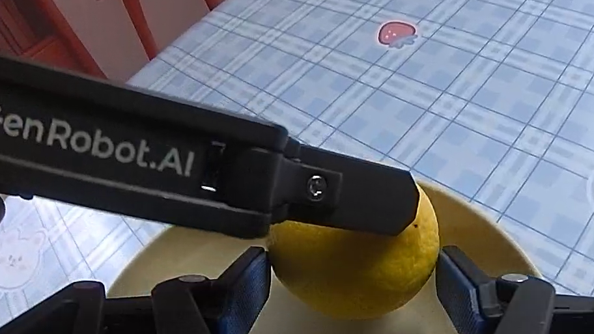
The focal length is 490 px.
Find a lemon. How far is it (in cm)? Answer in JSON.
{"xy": [348, 275], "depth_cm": 11.6}
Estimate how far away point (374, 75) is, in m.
0.29
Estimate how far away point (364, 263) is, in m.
0.12
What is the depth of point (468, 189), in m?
0.22
